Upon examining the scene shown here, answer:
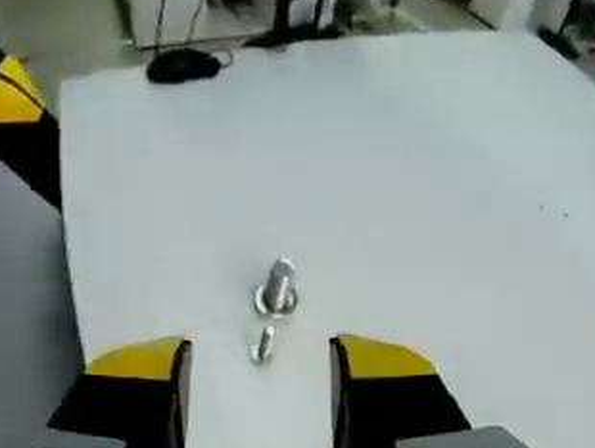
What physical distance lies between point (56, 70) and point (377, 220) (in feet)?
7.17

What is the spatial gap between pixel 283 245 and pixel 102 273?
0.18 meters

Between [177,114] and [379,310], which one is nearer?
[379,310]

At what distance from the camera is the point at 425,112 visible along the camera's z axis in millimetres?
592

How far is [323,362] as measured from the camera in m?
0.34

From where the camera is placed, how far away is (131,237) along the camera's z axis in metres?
0.38

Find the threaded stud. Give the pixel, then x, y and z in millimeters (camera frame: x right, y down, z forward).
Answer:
[277,287], at (-15, 50, 321)

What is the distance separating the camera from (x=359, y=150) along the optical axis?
1.683 feet

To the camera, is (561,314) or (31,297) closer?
(31,297)

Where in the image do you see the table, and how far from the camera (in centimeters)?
[484, 199], 49.2 centimeters

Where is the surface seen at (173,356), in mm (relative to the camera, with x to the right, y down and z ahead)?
(-31, 35, 98)

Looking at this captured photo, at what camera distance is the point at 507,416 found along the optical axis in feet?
1.04

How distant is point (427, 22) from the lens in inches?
108.43

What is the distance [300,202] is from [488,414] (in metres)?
0.30

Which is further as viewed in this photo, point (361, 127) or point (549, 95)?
point (549, 95)

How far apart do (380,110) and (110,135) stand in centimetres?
38.2

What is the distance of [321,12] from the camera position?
2.05 meters

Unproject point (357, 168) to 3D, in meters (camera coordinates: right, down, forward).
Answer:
(0.075, -0.067, 0.493)

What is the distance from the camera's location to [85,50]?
2022 mm
